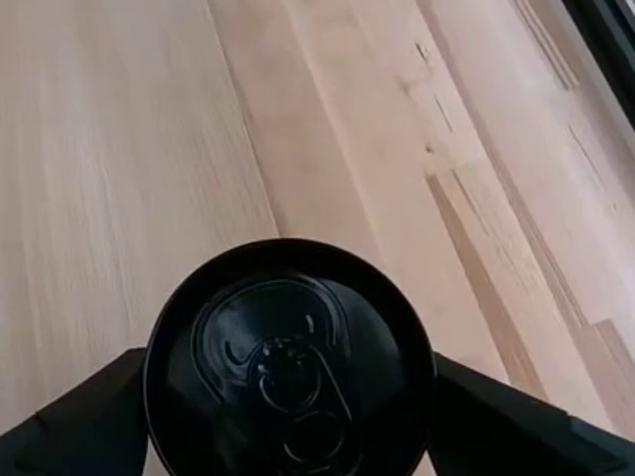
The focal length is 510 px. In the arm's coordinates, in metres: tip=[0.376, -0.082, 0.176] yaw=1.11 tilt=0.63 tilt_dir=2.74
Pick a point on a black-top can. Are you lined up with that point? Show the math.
Black-top can: at (289, 383)
Spot straight below the gripper: (296, 370)
Gap right in the image ≈ -0.001 m
Gap up in the image ≈ -0.004 m
Image right, in the arm's axes = (cos(yaw), sin(yaw)) = (cos(1.11), sin(1.11)) = (0.445, 0.896)
Image up, in the arm's axes = (-sin(yaw), cos(yaw)) = (-0.896, 0.445)
Move = gap right × image right + gap up × image up = -0.001 × (0.445, 0.896) + (-0.004) × (-0.896, 0.445) = (0.003, -0.003) m
New position = tip + move = (0.376, -0.082) + (0.003, -0.003) = (0.379, -0.085) m
Length of the move = √(0.003² + (-0.003)²) = 0.004 m
Lined up (within 0.02 m)? 0.004 < 0.02, so yes
